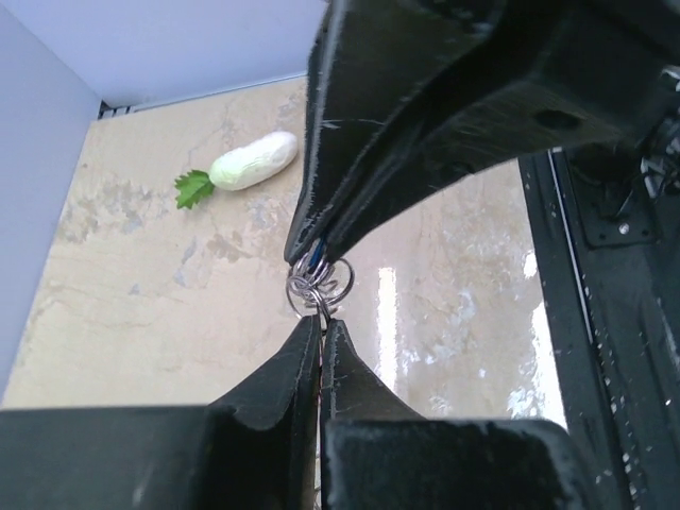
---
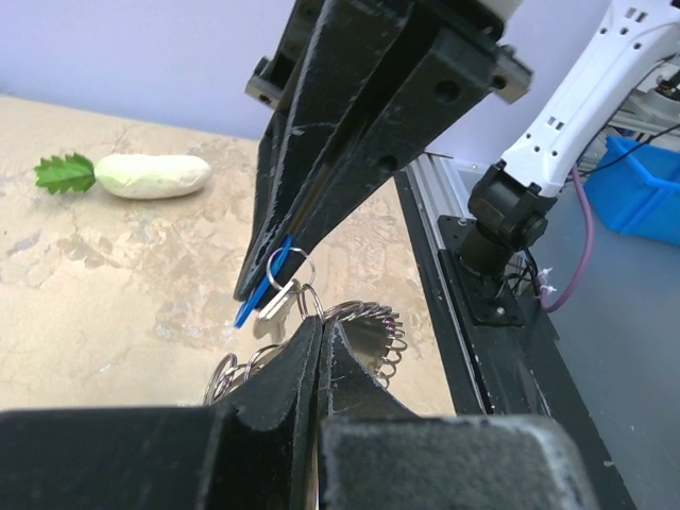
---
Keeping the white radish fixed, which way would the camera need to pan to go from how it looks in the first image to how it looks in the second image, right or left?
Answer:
right
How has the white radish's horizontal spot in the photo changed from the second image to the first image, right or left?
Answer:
right
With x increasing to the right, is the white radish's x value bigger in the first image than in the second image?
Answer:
yes
